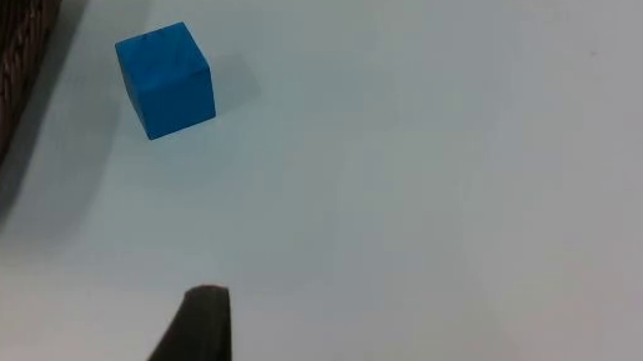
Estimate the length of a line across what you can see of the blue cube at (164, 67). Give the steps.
Actual size ≈ 6.7 cm
Endpoints: (152, 31), (184, 127)
Apparent size = sqrt((184 - 152)^2 + (127 - 31)^2) = 101 px
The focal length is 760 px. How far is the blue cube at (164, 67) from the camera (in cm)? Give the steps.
Distance = focal length * actual size / apparent size = 760 * 6.7 / 101 = 50.4 cm
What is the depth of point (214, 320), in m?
0.102
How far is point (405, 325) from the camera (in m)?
0.413
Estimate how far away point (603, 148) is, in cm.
48.5
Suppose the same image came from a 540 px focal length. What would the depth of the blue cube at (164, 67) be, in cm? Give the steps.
Distance = focal length * actual size / apparent size = 540 * 6.7 / 101 = 35.8 cm
